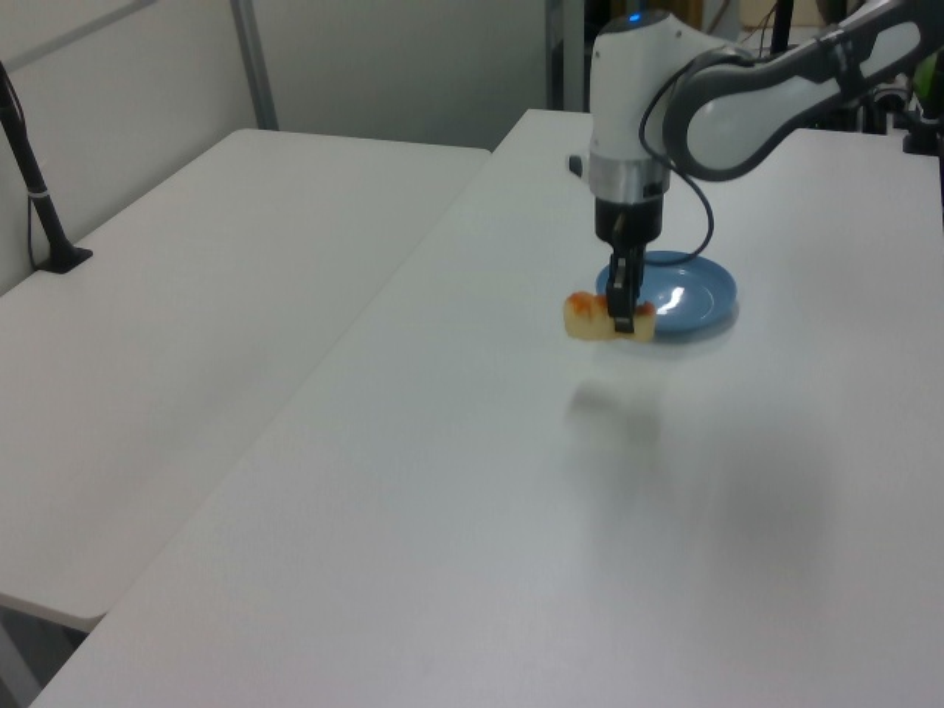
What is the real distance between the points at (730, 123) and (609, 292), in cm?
25.0
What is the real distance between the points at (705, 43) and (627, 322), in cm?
32.1
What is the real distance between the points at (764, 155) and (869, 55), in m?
0.116
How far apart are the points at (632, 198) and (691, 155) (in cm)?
12.6
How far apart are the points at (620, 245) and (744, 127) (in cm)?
21.7
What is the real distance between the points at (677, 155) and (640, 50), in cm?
11.3
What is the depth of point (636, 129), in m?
0.906
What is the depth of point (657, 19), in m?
0.867
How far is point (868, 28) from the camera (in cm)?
76.1
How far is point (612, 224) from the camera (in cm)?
97.4
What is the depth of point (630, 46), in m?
0.865
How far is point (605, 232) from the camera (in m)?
0.986
